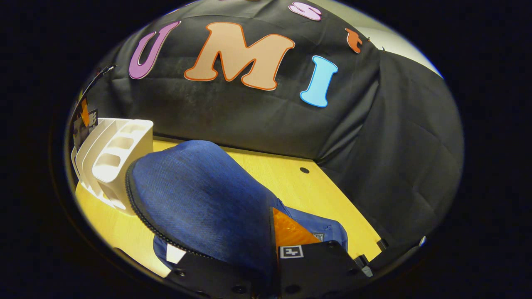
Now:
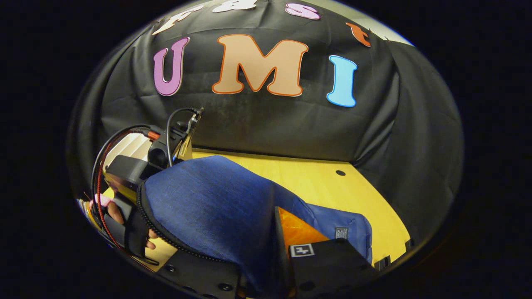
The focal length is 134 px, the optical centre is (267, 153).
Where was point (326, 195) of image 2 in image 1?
[290, 192]
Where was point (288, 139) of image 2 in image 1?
[253, 133]
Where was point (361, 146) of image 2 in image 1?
[326, 145]
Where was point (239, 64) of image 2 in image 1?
[218, 52]
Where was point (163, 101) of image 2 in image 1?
[132, 84]
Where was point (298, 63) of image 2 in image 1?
[279, 58]
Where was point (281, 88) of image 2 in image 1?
[256, 80]
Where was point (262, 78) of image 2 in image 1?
[238, 68]
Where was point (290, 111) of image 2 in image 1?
[260, 105]
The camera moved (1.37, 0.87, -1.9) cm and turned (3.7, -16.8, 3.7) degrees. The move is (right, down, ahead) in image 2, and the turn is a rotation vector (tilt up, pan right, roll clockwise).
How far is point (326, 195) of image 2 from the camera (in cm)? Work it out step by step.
Same point in image 1: (290, 192)
Lens distortion: too large to triangulate
Depth ≈ 43.2 cm
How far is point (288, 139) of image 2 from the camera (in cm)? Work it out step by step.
Same point in image 1: (253, 133)
Lens distortion: small
Corrected for the turn = (253, 133) rotated by (-3.7, 16.8, -3.7) degrees = (292, 141)
Shift in x = 292 − 288 = 4 px, too small to triangulate
Depth ≈ 60.9 cm
